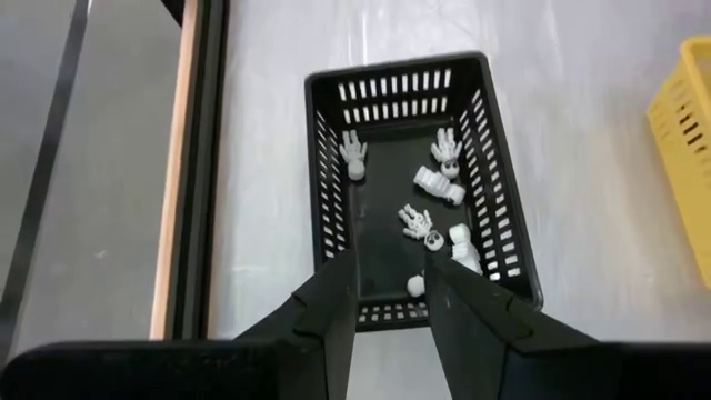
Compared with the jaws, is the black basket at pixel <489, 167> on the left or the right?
right

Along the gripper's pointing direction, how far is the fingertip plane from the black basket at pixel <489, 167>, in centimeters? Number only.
11.2

